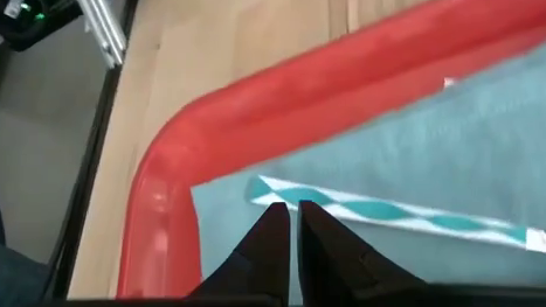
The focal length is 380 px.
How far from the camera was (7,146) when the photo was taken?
2.126m

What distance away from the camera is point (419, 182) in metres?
0.164

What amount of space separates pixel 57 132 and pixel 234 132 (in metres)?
1.925

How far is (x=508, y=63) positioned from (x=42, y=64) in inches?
104.65

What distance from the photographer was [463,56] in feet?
0.579

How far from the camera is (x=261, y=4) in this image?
271 millimetres

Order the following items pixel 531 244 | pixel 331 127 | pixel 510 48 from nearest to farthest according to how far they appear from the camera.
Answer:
pixel 531 244 → pixel 510 48 → pixel 331 127

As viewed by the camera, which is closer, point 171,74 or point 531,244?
point 531,244

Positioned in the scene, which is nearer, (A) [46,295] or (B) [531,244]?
(B) [531,244]

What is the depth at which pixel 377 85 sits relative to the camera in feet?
0.643

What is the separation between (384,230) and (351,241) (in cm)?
9.3

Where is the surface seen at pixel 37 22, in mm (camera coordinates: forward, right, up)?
(487, -314, 175)

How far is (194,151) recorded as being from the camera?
9.57 inches

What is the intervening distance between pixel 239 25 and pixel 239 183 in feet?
0.420

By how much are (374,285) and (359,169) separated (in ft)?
0.402

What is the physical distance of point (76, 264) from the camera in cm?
28.3

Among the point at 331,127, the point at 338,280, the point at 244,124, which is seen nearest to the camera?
the point at 338,280

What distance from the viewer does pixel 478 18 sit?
0.553ft

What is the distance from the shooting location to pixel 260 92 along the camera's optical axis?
21.7cm

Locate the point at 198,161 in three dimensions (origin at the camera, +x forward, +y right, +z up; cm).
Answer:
(24.3, -4.8, -0.5)

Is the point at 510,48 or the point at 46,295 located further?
the point at 46,295

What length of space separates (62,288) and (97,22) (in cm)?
23.7

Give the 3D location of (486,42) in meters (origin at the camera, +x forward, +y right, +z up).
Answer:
(0.172, 0.095, 0.049)
